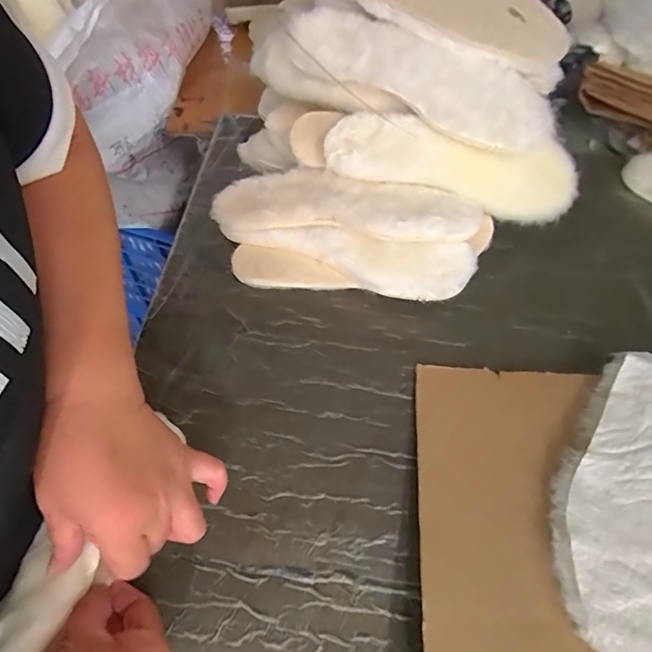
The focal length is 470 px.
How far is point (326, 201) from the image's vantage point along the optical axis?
46.6 cm

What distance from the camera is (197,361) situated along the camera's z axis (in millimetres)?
448

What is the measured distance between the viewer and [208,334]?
0.47 m

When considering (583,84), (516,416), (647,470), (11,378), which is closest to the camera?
(11,378)

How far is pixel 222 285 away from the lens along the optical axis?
501 mm

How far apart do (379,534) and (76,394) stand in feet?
0.84

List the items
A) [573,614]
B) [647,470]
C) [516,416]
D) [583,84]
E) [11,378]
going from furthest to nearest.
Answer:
[583,84], [516,416], [647,470], [573,614], [11,378]

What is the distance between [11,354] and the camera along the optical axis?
21.1 cm

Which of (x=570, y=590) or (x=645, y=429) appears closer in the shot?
(x=570, y=590)

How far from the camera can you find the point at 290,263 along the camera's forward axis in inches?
20.06

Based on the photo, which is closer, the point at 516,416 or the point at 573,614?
the point at 573,614

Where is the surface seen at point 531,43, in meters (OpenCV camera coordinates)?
(0.200, -0.275, 0.452)

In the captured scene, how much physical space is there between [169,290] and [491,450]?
348 mm

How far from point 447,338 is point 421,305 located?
4.4 centimetres

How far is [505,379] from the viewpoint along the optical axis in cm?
45.4

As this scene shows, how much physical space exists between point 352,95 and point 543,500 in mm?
408

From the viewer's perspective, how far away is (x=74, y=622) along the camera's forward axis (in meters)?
0.28

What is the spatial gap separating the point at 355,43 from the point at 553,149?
0.23 m

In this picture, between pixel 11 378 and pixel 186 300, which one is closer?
pixel 11 378

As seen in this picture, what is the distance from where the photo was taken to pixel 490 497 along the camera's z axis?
375mm

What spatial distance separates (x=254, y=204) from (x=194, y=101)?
0.33m

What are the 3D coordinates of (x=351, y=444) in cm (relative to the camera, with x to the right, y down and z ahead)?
(2.3, 10.7, 42.2)

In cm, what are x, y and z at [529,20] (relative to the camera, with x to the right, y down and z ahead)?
(19.7, -29.6, 45.0)
